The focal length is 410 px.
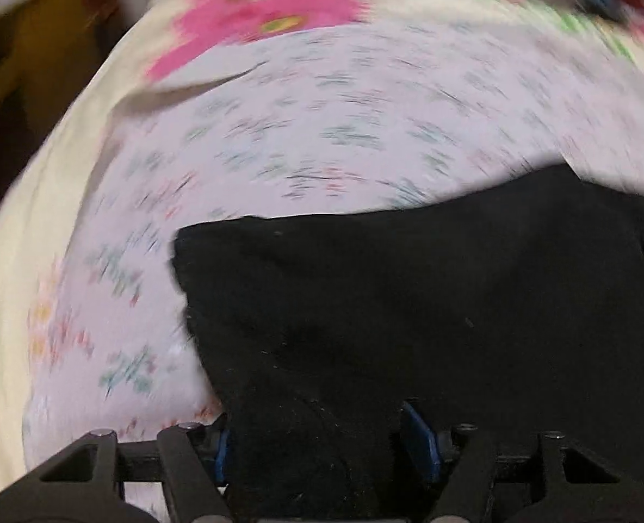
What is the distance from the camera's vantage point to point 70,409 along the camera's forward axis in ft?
0.534

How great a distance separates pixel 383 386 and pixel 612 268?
0.548 ft

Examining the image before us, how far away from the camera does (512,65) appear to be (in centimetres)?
46.6

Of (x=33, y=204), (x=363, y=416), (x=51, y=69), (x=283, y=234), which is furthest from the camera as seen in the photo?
(x=51, y=69)

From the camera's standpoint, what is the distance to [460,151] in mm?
311

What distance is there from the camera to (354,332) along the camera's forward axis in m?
0.168

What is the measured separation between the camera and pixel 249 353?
0.162m

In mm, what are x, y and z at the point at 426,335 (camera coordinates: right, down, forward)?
(44, 31, 169)

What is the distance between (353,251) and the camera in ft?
0.627

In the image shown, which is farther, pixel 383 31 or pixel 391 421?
pixel 383 31

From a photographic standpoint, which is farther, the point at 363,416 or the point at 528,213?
the point at 528,213

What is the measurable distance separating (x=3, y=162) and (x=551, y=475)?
982 millimetres

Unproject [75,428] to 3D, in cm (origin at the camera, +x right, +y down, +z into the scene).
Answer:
(-11.9, 7.6, 15.9)

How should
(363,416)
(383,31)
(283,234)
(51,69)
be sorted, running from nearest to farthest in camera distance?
(363,416)
(283,234)
(383,31)
(51,69)

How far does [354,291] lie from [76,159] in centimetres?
29.0

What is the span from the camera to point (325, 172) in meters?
0.286

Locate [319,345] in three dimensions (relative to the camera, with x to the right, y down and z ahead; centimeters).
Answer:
(-0.1, 3.4, 16.4)

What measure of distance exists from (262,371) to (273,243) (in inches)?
2.56

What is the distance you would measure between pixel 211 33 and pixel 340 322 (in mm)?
562

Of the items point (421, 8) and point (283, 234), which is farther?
point (421, 8)

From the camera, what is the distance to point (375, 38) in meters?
0.497

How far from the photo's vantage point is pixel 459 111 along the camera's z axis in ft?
1.200

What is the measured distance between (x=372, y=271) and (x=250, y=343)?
6.3 centimetres
